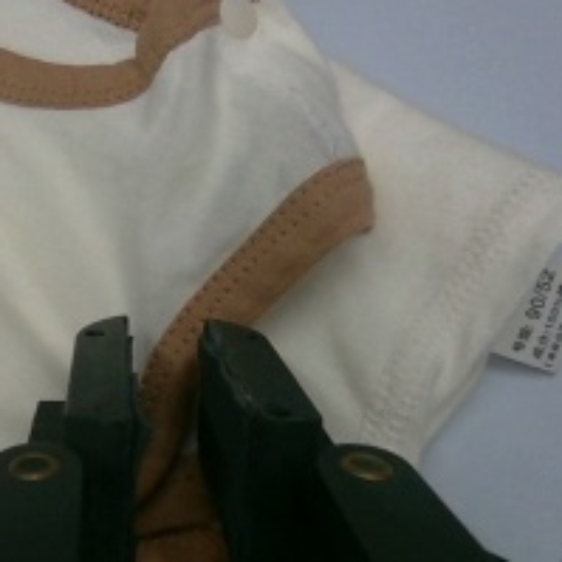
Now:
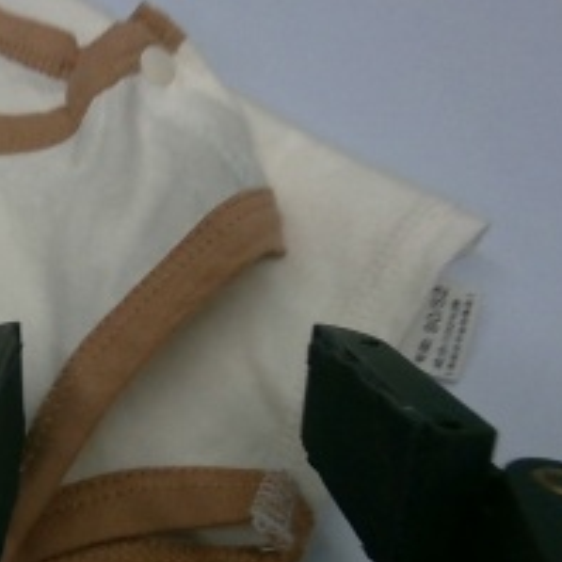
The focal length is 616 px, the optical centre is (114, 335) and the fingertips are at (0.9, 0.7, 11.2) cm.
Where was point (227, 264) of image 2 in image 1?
[312, 250]
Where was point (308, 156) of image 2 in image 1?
[400, 120]
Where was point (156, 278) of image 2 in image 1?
[237, 265]
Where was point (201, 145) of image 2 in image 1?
[286, 109]
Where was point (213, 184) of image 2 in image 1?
[299, 156]
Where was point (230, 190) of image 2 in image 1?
[318, 163]
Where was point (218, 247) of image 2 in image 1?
[304, 230]
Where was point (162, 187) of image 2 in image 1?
[242, 157]
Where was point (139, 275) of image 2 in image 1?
[219, 260]
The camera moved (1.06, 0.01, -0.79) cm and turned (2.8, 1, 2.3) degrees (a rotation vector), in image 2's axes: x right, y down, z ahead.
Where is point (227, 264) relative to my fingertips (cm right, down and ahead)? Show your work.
Match in image 1: (312, 250)
Lens distortion: small
Without the rotation = (312, 250) rotated by (-2.8, -1, -2.3) degrees = (296, 273)
Parallax in x = 296 - 227 = 69 px
Pixels from centre = 296 - 114 = 182 px
Depth = (focal length * move right - pixels from centre * move ahead) / parallax = (616 * 1.06 - 182 * (-0.79)) / 69 = (652.96 - (-143.78)) / 69 = 796.74 / 69 = 11.5 cm
Right of the camera = (x - centre x) * depth / focal length = (227 - 114) * 11.5 / 616 = 2.1 cm
Down from the camera = (y - centre y) * depth / focal length = (264 - 335) * 11.5 / 616 = -1.3 cm
Offset = (right, down, depth) - fingertips = (2.1, -1.3, 11.5) - (0.9, 0.7, 11.2) = (1.2, -2.0, 0.3) cm
Between the fingers? maybe
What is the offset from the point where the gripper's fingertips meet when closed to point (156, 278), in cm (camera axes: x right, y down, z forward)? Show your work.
Match in image 1: (237, 265)
Lens distortion: small
Without the rotation = (237, 265) rotated by (-2.8, -1, -2.3) degrees = (223, 291)
Parallax in x = 223 - 156 = 67 px
Pixels from centre = 223 - 114 = 109 px
Depth = (focal length * move right - pixels from centre * move ahead) / parallax = (616 * 1.06 - 109 * (-0.79)) / 67 = (652.96 - (-86.11)) / 67 = 739.07 / 67 = 11.0 cm
Right of the camera = (x - centre x) * depth / focal length = (156 - 114) * 11.0 / 616 = 0.8 cm
Down from the camera = (y - centre y) * depth / focal length = (278 - 335) * 11.0 / 616 = -1.0 cm
Offset = (right, down, depth) - fingertips = (0.8, -1.0, 11.0) - (0.9, 0.7, 11.2) = (-0.1, -1.7, -0.2) cm
Between the fingers? maybe
